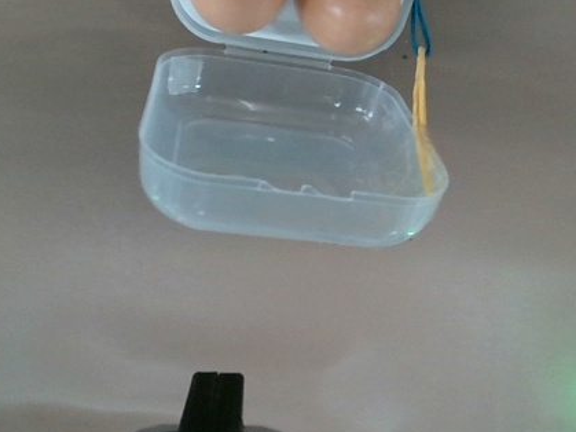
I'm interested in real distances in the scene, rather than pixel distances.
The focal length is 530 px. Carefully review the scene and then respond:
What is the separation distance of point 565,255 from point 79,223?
1.103 feet

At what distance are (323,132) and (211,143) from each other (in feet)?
0.172

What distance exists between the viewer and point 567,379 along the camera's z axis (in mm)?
505

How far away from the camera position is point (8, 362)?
0.426m

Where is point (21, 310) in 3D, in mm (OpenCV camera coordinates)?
(-199, 70, 385)

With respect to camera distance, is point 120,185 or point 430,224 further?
point 430,224

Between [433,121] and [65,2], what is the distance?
0.670 ft

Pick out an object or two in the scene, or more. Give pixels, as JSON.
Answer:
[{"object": "clear lid", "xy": [279, 149]}]

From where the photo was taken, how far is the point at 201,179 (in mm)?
154

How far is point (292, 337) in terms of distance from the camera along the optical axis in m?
0.432

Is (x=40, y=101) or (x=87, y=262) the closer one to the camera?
(x=40, y=101)

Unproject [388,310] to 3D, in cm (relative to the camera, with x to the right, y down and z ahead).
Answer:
(7.6, 7.2, 41.8)

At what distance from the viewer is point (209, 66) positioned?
9.00 inches

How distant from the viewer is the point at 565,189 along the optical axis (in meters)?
0.349

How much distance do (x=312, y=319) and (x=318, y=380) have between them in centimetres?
8.7

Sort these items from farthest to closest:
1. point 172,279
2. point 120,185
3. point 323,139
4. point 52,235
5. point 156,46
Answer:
1. point 172,279
2. point 52,235
3. point 120,185
4. point 156,46
5. point 323,139

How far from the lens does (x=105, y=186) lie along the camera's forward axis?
0.316m

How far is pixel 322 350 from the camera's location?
446 mm
